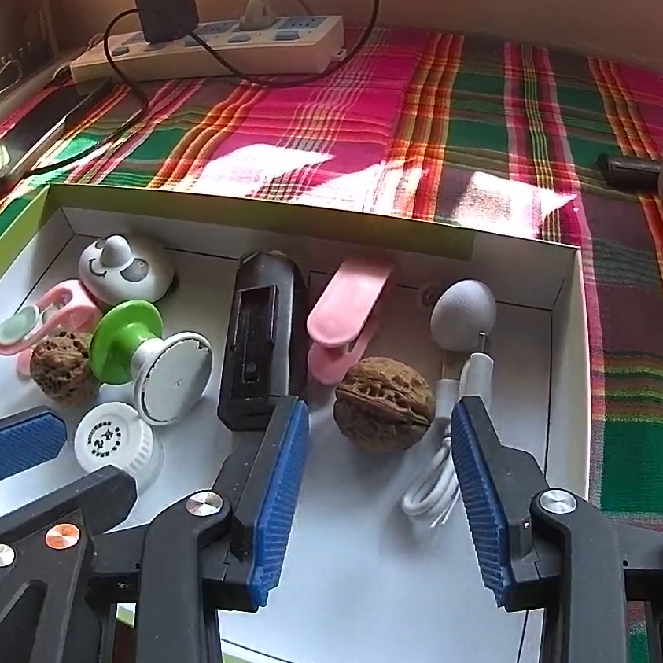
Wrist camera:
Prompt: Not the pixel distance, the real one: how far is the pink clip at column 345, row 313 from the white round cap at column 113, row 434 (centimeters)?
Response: 8.5 cm

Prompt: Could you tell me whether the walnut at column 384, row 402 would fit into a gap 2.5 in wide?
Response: yes

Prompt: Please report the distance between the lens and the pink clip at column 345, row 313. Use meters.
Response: 0.154 m

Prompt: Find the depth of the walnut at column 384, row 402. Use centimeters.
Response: 13.4 cm

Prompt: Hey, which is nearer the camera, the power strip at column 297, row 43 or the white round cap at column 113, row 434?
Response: the white round cap

